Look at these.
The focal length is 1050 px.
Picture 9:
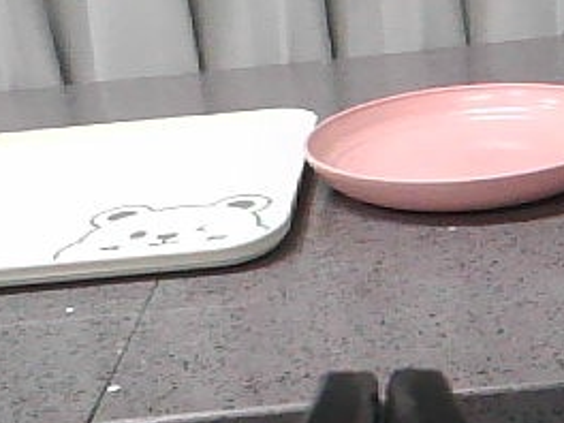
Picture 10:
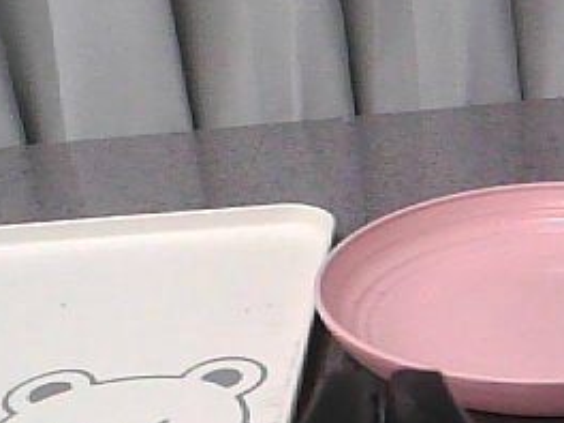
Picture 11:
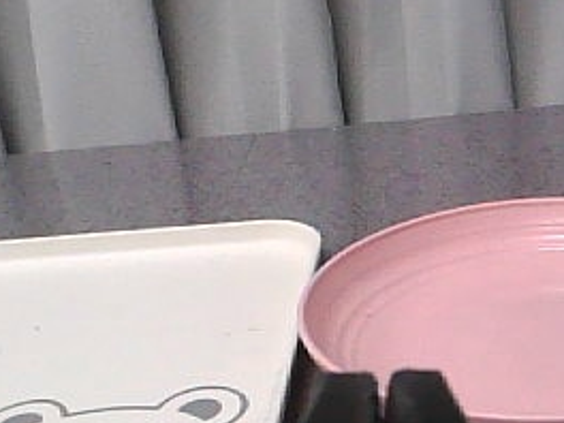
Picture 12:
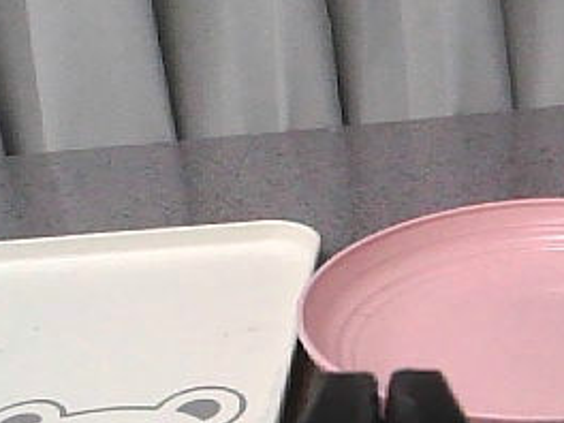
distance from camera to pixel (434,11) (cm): 77.3
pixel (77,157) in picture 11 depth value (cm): 81.0
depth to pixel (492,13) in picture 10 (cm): 78.1
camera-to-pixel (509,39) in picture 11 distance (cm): 78.1
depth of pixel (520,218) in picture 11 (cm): 50.1
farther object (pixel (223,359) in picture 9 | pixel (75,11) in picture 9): pixel (75,11) in picture 9
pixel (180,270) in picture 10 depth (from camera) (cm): 54.0
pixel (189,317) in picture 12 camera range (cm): 49.0
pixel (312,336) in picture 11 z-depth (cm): 41.3
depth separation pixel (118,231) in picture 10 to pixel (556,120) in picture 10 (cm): 14.1
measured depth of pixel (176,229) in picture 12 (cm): 57.1
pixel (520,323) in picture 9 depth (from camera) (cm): 44.1
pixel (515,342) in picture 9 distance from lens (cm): 42.6
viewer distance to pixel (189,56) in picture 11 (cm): 81.0
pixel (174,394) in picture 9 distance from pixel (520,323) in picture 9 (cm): 14.5
